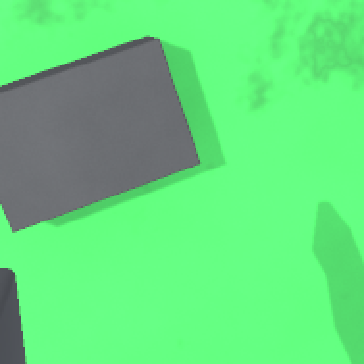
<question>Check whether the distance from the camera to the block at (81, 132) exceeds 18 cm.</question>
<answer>yep</answer>
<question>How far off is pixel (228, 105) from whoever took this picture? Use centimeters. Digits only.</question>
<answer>29.8</answer>
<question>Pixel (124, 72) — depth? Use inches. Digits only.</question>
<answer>10.2</answer>
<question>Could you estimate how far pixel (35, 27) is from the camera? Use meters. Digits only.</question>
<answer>0.280</answer>
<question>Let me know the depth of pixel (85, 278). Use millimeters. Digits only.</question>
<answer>302</answer>
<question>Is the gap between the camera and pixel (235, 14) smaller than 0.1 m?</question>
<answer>nope</answer>
